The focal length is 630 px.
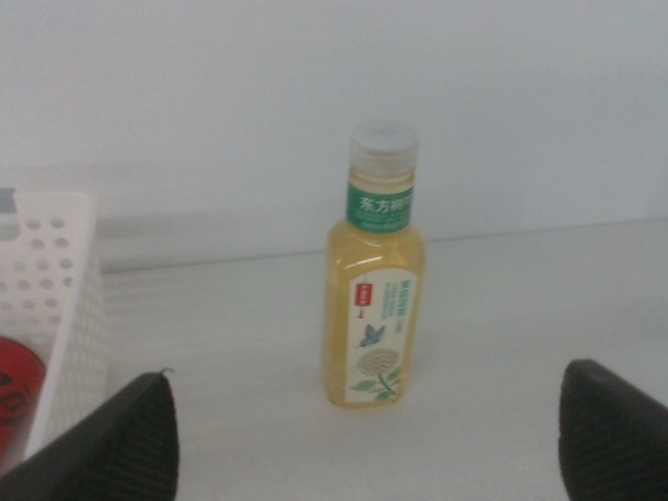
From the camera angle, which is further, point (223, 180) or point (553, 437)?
point (223, 180)

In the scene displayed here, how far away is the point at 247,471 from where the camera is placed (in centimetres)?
41.7

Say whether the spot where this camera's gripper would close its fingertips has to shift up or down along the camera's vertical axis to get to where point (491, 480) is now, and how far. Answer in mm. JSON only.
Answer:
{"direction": "down", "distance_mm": 121}

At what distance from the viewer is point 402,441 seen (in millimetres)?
440

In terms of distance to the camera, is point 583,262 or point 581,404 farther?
point 583,262

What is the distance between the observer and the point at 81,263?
0.347 metres

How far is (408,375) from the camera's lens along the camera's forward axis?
46.8cm

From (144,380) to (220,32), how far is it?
41.8 centimetres

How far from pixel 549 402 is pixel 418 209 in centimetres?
23.2

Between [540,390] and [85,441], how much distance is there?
44.7 centimetres

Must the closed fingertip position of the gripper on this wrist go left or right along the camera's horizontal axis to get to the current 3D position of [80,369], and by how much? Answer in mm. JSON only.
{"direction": "left", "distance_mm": 140}

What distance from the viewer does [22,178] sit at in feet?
1.699

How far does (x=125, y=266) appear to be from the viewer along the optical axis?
1.937 feet

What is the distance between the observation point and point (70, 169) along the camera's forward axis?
0.522m

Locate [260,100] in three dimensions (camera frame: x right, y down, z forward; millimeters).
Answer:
(-60, -123, 521)

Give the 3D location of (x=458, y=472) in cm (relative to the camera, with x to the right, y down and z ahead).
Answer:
(8.3, 14.8, 42.0)

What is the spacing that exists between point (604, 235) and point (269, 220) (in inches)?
14.13

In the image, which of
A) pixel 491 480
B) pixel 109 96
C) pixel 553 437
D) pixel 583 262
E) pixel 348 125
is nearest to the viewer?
pixel 491 480

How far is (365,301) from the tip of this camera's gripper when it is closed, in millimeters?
282

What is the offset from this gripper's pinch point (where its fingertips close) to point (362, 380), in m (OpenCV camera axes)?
(0.013, 0.060, 0.323)

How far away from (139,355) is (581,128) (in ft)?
1.489

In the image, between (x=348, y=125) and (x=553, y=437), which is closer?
(x=553, y=437)

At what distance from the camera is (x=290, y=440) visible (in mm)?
439

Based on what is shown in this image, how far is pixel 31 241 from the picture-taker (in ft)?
1.388

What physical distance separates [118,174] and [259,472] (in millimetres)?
274

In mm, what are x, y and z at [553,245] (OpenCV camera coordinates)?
(228, -5, 654)

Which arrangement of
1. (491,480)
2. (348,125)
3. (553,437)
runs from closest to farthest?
(491,480) < (553,437) < (348,125)
